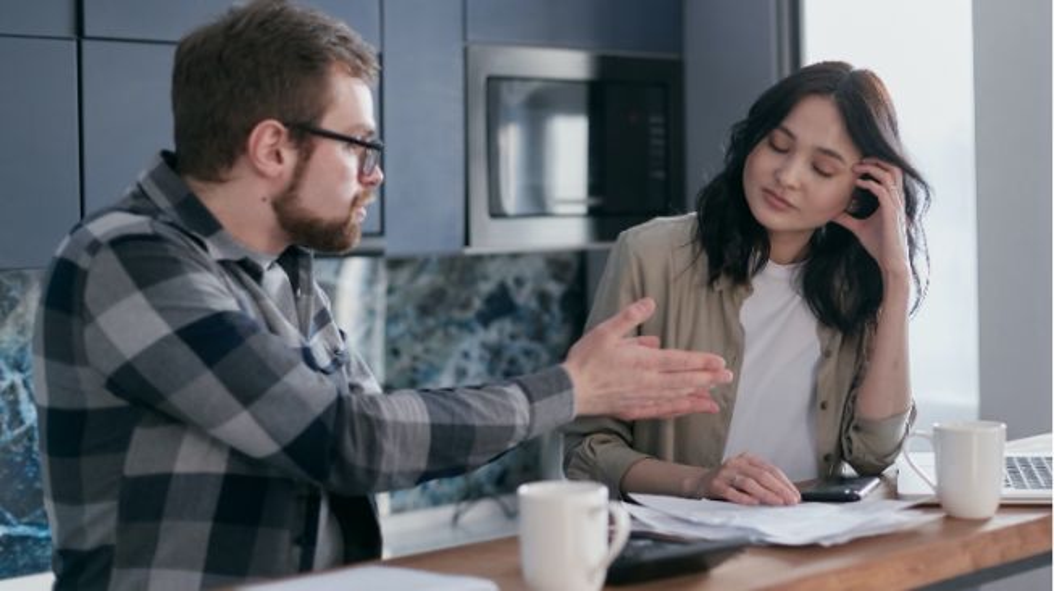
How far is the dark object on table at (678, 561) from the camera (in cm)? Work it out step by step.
Endpoints: (612, 563), (750, 543)
Physical size ~ 14.3 cm
Size in pixels = sqrt((750 - 612)**2 + (563 - 543)**2) = 139 px
Focal length ~ 1460 px
Distance = focal length * physical size / size in pixels = 1460 * 14.3 / 139 = 150.2 cm
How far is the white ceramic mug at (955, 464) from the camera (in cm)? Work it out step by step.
Endpoints: (903, 453), (1005, 453)
Physical size ~ 12.4 cm
Size in pixels = 1005 - 903 = 102 px
Distance = focal length * physical size / size in pixels = 1460 * 12.4 / 102 = 177.5 cm
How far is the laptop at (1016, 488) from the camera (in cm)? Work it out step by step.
Endpoints: (896, 479), (1053, 481)
Physical size ~ 21.4 cm
Size in pixels = sqrt((1053 - 896)**2 + (481 - 479)**2) = 157 px
Distance = focal length * physical size / size in pixels = 1460 * 21.4 / 157 = 199.0 cm
